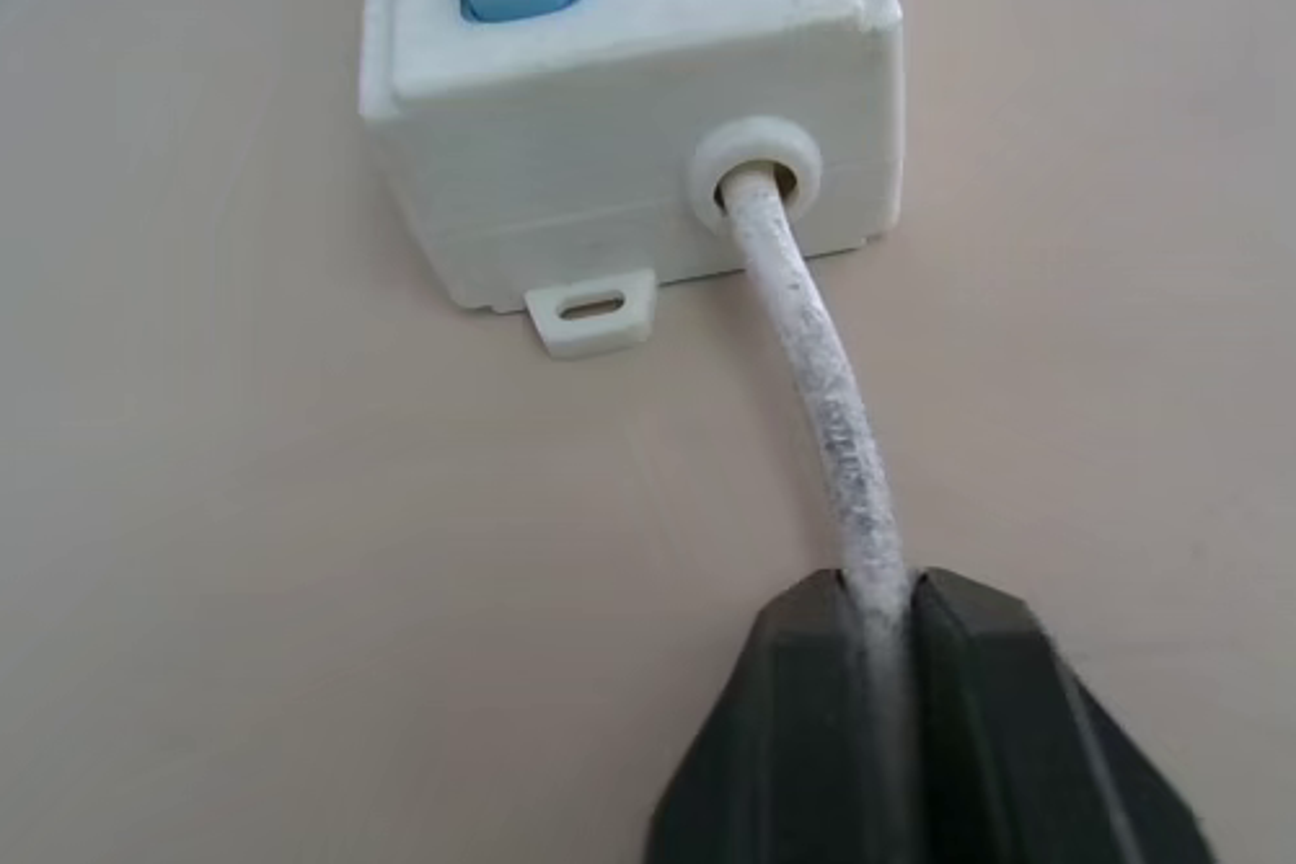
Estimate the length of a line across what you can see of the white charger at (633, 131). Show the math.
True size ~ 5.6 cm
Edges: (371, 131), (901, 131)
Size in pixels = 901 - 371 = 530 px
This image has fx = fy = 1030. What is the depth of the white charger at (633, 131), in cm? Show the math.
Distance from the camera = focal length * true size / size in pixels = 1030 * 5.6 / 530 = 10.9 cm
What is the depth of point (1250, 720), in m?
0.096
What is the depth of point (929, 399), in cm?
11.6
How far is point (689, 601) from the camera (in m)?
0.107
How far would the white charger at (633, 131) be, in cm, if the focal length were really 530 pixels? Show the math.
Distance from the camera = focal length * true size / size in pixels = 530 * 5.6 / 530 = 5.6 cm
